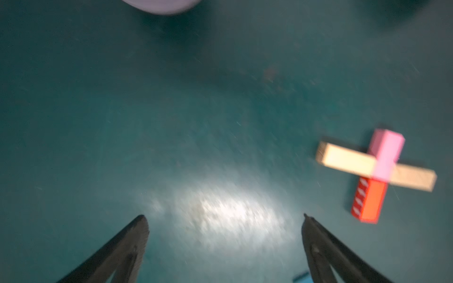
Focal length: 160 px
**Estimate how much forward motion is left before the fingertips draw even with the pink block at pixel column 387, row 140. Use m. Roughly is fine.**
0.12 meters.

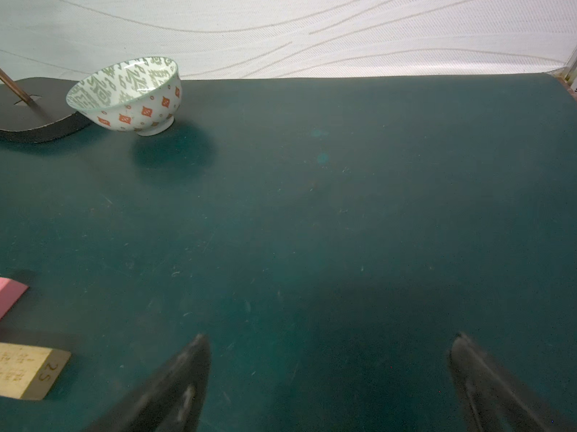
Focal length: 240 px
**Estimate how much forward motion is left before the fingertips draw even with the tan wooden block at pixel column 35, row 363. Use m. Roughly is fine.**
0.03 meters.

